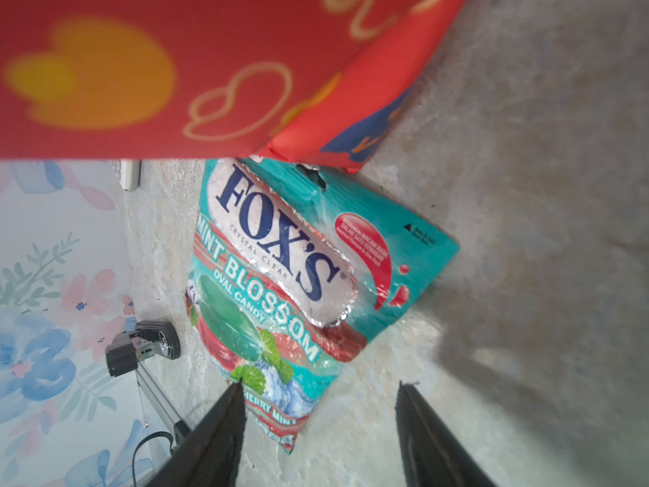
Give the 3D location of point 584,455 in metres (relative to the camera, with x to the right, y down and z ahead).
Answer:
(0.076, 0.058, 0.081)

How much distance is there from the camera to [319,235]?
111 millimetres

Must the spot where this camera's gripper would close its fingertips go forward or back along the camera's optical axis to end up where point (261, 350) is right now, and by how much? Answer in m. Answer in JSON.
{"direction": "forward", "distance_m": 0.045}

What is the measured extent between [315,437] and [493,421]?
0.11 meters

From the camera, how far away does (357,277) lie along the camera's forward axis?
0.337 feet

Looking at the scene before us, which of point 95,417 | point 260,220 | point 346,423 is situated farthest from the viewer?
point 95,417

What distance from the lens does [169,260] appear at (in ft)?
0.93

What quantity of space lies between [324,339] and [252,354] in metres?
0.05

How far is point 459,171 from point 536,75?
28 mm

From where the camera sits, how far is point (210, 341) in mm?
156

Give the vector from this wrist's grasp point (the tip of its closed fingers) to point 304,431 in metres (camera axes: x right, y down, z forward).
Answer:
(-0.011, 0.062, 0.080)

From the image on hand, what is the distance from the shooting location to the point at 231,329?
0.475ft

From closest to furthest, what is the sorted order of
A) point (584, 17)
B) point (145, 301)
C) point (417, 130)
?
point (584, 17)
point (417, 130)
point (145, 301)

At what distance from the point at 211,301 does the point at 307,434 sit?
101 mm

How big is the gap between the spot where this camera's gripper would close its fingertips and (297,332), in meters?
0.03

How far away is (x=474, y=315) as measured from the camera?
94 mm

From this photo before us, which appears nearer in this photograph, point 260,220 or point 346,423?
point 260,220

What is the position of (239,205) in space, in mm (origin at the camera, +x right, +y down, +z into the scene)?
(-39, -16, 123)

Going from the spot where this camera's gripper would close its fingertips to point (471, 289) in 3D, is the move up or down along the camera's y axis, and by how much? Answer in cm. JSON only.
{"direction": "up", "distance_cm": 3.6}

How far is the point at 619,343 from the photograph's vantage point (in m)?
0.07

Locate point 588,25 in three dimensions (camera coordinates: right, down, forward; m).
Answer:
(0.062, -0.048, 0.065)

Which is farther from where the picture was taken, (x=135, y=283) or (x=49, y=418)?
(x=49, y=418)

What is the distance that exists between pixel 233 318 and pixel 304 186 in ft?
0.25

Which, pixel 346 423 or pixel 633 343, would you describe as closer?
pixel 633 343

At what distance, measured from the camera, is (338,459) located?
0.16 meters

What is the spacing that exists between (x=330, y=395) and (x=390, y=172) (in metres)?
0.12

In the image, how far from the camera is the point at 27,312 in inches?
15.30
